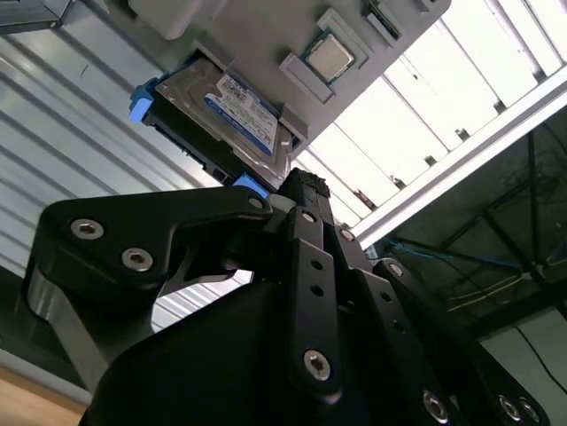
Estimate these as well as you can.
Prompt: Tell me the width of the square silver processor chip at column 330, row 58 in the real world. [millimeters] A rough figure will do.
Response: 31 mm

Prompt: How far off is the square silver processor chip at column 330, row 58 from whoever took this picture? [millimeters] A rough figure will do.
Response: 309 mm

